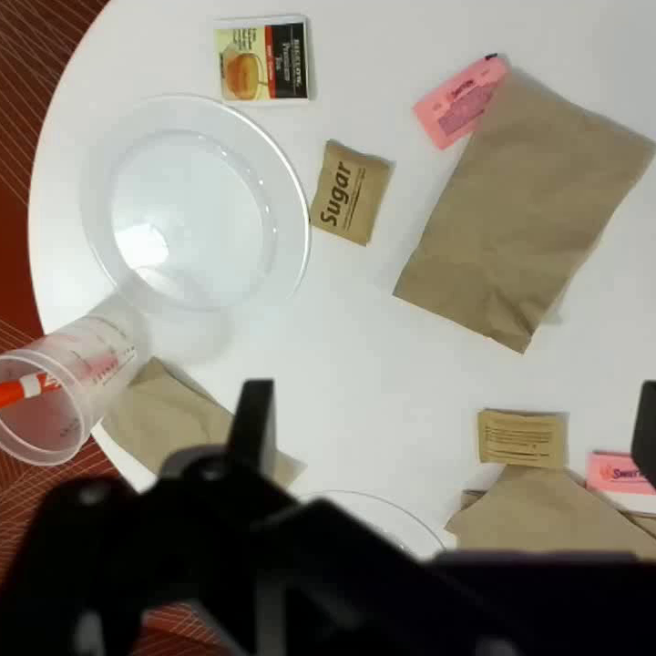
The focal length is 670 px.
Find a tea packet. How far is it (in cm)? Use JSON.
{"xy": [261, 59], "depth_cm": 44.8}
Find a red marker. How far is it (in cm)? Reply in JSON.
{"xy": [13, 390], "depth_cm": 50.3}
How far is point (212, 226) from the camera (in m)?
0.508
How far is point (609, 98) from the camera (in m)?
0.411
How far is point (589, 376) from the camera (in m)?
0.492
